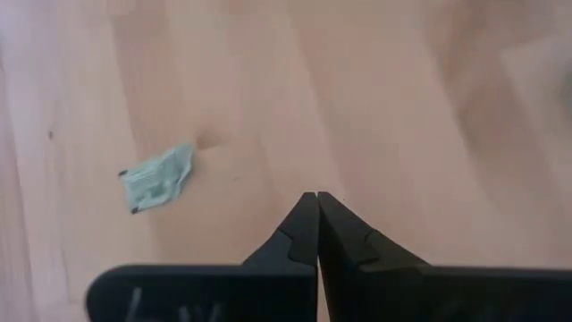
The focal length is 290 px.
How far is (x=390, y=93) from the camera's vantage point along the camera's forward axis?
217mm

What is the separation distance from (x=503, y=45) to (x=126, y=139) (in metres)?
0.297

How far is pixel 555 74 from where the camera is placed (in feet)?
0.694

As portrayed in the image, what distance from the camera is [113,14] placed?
0.242 meters

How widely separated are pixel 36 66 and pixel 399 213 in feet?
1.022

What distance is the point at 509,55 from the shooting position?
21.6 centimetres

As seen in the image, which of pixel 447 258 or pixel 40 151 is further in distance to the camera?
pixel 40 151

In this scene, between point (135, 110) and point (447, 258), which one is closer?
point (447, 258)

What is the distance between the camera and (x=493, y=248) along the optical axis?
0.196 m

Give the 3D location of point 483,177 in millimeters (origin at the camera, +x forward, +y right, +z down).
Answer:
(204, 141, 11)

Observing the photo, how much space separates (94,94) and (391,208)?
0.246m

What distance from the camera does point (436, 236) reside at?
0.656 feet

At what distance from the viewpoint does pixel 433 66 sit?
21.8 cm

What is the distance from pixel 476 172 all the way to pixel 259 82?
0.171 metres

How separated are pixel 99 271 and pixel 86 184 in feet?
0.216

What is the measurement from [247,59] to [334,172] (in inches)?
4.38

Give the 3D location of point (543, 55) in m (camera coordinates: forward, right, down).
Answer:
(0.214, 0.192, -0.079)

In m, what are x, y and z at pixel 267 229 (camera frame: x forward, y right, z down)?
(0.208, -0.012, 0.049)

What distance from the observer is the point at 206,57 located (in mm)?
231

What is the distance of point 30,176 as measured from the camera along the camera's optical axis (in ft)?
0.739
